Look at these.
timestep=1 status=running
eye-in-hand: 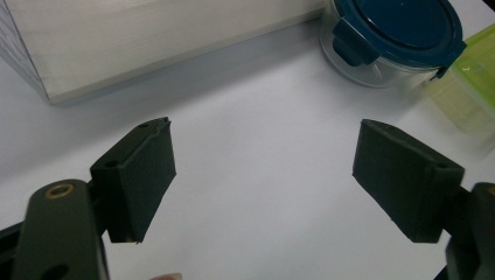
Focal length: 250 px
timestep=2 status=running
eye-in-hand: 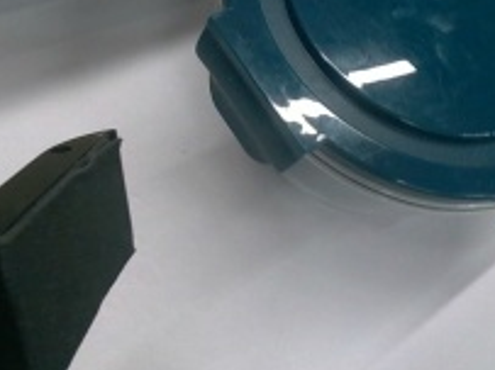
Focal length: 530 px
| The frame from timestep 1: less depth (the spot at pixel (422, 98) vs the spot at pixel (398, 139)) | spot at pixel (398, 139) |
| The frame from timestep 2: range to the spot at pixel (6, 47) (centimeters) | 21.3 |
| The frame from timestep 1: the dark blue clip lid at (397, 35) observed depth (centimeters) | 23.5 |
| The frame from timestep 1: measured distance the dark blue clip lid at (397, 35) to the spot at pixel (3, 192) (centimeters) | 34.6 |
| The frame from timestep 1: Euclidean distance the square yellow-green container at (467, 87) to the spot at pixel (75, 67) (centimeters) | 38.3 |
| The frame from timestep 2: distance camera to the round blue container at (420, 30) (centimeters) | 16.9 |
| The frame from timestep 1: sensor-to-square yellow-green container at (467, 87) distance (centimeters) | 26.6 |
